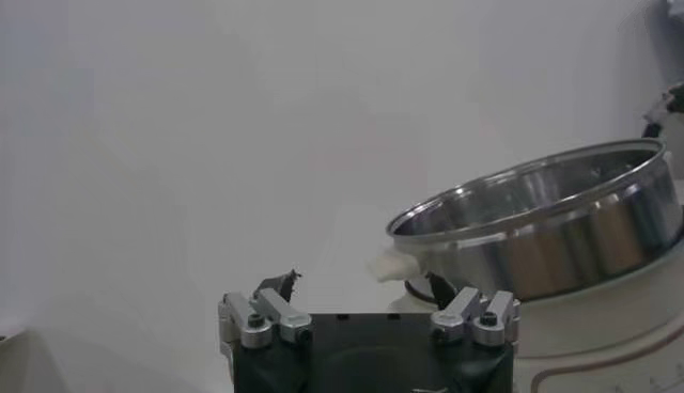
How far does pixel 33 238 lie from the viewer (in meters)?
0.58

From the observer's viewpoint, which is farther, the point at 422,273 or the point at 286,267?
the point at 286,267

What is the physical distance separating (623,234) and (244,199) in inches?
22.29

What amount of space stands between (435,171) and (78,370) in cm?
76.8

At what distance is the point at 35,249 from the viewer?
0.59 m

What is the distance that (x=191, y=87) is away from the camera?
2.073 feet

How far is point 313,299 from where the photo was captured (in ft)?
2.31

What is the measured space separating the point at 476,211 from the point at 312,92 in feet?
1.27

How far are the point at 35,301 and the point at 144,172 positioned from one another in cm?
28.0

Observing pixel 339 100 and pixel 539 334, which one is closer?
pixel 539 334

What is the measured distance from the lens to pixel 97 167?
60.1 centimetres

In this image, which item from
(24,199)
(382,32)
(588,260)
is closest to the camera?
(588,260)

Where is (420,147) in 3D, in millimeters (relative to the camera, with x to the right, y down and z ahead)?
(163, -106, 746)

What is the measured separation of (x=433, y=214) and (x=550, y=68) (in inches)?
22.32

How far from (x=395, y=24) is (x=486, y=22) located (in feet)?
0.71

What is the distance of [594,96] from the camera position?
836 mm

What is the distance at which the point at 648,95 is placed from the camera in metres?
0.87

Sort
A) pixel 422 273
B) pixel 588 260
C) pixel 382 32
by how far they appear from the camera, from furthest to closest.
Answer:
pixel 382 32, pixel 422 273, pixel 588 260

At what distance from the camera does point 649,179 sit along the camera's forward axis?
0.27 metres

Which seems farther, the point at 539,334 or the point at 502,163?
the point at 502,163

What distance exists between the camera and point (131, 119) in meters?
0.61

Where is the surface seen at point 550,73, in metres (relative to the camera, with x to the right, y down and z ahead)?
(0.482, -0.290, 0.810)

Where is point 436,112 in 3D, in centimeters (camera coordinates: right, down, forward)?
(19.9, -18.2, 75.2)
